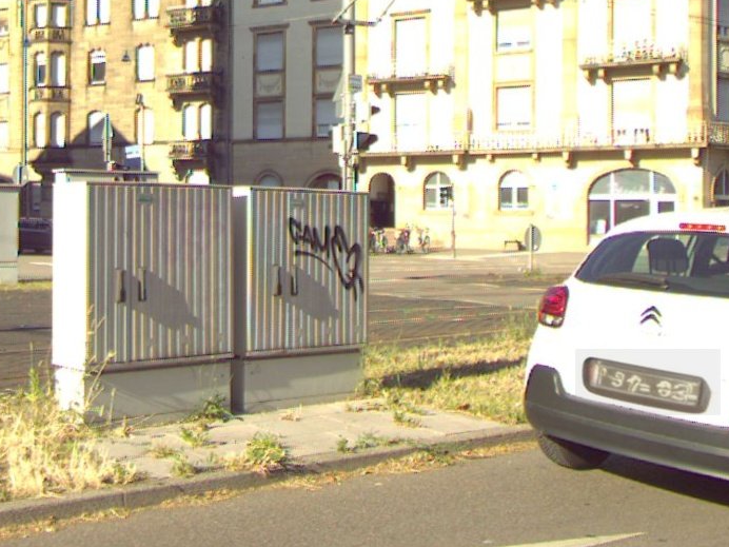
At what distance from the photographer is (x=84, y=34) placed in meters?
60.2

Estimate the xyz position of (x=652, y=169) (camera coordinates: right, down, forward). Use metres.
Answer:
(12.28, -4.55, 49.65)

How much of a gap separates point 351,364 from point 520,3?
46.1 metres

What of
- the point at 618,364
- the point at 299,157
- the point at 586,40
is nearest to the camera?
the point at 618,364

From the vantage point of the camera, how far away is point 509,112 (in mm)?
51707

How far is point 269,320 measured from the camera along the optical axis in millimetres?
7010

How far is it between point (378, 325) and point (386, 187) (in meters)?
44.6

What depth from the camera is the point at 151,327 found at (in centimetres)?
628

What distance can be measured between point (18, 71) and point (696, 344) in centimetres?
6263

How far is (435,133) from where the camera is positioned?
52819 mm

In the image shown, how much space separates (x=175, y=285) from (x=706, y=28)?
46939 mm

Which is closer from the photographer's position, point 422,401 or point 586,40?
point 422,401

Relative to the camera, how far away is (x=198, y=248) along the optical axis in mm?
6545

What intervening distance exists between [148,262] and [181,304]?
36 centimetres

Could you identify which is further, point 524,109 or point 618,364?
point 524,109

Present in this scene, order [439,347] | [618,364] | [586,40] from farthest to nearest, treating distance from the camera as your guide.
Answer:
[586,40], [439,347], [618,364]

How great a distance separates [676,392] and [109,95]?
189ft

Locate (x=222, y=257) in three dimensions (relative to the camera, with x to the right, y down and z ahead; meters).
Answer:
(-0.92, -0.09, 6.76)

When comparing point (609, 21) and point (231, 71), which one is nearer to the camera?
point (609, 21)

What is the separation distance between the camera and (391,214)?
53725 millimetres

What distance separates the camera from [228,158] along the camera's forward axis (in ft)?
187

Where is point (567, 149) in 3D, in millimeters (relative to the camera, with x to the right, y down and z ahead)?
(8934, -5563, 50631)

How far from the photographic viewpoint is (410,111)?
175ft
